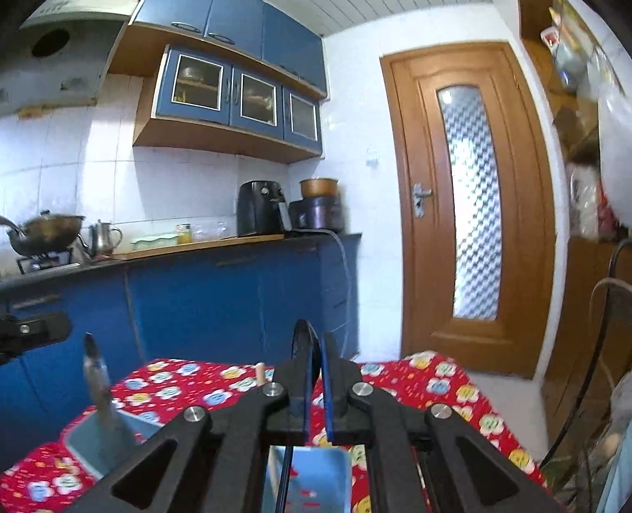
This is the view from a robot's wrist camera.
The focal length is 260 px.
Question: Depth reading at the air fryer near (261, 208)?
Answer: Around 117.6 centimetres.

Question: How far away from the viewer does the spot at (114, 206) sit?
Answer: Around 86.3 centimetres.

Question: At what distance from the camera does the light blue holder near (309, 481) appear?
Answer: Around 11.2 centimetres.

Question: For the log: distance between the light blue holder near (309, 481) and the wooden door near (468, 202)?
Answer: Around 135.5 centimetres.

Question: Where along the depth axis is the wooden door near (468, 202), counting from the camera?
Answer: Around 113.1 centimetres.

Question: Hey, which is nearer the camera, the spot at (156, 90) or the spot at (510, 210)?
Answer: The spot at (156, 90).

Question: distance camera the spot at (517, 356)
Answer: Around 98.5 centimetres.

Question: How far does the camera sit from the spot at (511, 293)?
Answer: Around 101.9 centimetres.

